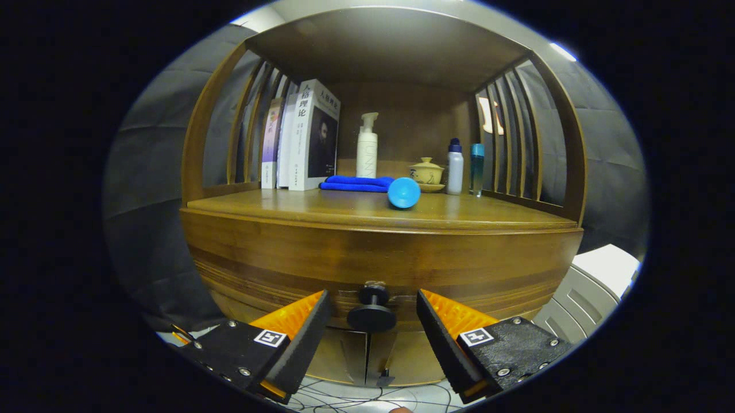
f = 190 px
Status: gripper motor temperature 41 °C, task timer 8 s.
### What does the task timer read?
The task timer reads 8 s.

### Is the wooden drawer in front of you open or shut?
The wooden drawer is shut.

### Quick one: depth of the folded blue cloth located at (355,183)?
34.2 cm

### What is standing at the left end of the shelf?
A few books are standing upright there.

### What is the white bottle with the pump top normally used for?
It is normally used for dispensing a liquid, such as soap or lotion, by pressing the pump.

